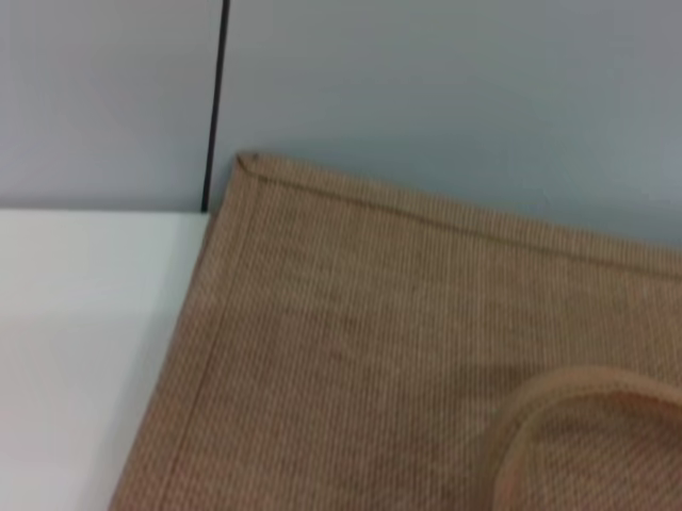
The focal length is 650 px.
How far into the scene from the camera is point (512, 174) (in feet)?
1.029

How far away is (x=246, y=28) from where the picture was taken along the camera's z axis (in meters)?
0.255

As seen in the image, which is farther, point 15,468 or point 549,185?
point 549,185

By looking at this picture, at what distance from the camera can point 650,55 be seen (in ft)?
0.902

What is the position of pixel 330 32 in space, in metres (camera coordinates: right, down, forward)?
(-0.001, -0.090, 0.259)

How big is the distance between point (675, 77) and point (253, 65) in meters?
0.181

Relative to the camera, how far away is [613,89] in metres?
0.286

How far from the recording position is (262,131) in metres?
0.291

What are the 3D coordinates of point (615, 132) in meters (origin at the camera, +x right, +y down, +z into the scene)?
(0.130, -0.058, 0.303)

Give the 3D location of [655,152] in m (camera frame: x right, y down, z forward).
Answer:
(0.153, -0.050, 0.312)

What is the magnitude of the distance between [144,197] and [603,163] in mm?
220

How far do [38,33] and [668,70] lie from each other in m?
0.259

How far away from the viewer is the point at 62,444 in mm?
236

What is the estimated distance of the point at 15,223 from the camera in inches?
11.51

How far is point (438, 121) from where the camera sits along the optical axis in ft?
0.958

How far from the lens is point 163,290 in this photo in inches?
11.05

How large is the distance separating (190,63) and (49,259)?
0.343ft

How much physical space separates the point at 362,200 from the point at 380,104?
46 millimetres

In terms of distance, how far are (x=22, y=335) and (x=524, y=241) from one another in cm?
22.5
